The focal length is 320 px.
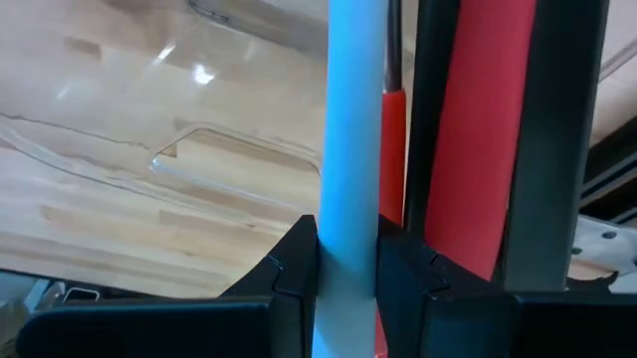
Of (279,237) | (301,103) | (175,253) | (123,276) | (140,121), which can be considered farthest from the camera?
(123,276)

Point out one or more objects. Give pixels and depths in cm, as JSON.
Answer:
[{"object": "light blue handle", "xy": [350, 130], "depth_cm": 8.2}]

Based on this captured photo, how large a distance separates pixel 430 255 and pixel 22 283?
0.645 meters

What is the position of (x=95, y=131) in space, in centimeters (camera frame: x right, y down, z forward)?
(-16.7, -3.4, 24.3)

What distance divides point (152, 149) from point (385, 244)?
8.89 inches

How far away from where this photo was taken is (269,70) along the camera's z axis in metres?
0.194

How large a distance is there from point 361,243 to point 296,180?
18.7cm

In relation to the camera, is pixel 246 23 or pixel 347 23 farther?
pixel 246 23

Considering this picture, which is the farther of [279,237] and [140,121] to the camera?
[279,237]

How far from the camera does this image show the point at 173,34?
18.1 centimetres

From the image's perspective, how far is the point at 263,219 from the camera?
31.5 centimetres

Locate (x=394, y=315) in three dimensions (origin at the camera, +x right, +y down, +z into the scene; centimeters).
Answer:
(1.9, 3.4, 7.9)

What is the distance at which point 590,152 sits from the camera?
0.221 metres

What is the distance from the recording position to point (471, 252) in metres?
0.103

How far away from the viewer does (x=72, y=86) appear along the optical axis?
21.2 centimetres

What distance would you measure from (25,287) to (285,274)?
2.078 feet

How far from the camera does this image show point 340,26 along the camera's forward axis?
0.082 metres

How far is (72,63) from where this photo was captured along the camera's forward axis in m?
0.200
